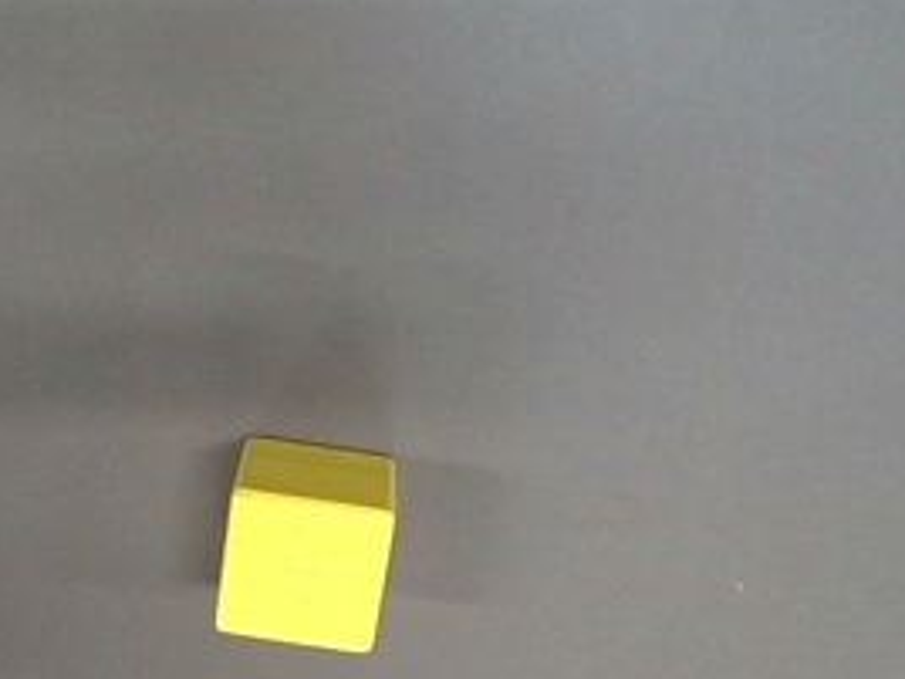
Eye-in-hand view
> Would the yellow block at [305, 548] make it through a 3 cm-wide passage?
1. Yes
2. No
2.
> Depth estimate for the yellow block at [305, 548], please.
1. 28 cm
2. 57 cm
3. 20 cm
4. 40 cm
4.
